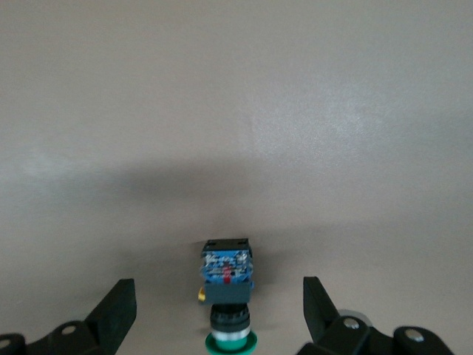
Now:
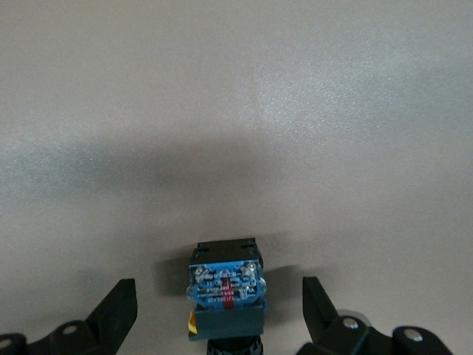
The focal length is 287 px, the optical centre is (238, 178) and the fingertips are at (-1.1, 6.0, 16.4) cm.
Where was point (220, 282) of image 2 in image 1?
[222, 264]
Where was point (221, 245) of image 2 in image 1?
[224, 242]
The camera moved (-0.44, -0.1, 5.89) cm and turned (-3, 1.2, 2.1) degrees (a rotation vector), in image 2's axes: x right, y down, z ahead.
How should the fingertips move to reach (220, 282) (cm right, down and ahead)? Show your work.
Match in image 1: (222, 264)
Lens distortion: small
Without the rotation = (222, 264) rotated by (3, -1.2, -2.1) degrees = (219, 249)
Parallax in y = 249 - 282 = -33 px
Pixels from centre = 249 - 178 = 71 px
Depth = (focal length * move down - pixels from centre * move ahead) / parallax = (287 * (-0.1) - 71 * 5.89) / (-33) = (-28.7 - 418.19) / (-33) = -446.89 / (-33) = 13.5 cm
Right of the camera = (x - centre x) * depth / focal length = (220 - 238) * 13.5 / 287 = -0.8 cm
Down from the camera = (y - centre y) * depth / focal length = (282 - 178) * 13.5 / 287 = 4.9 cm
From the fingertips = (right, down, depth) - fingertips = (-0.8, 4.9, 13.5) - (-1.1, 6.0, 16.4) = (0.3, -1.1, -2.9) cm
Between the fingers? maybe
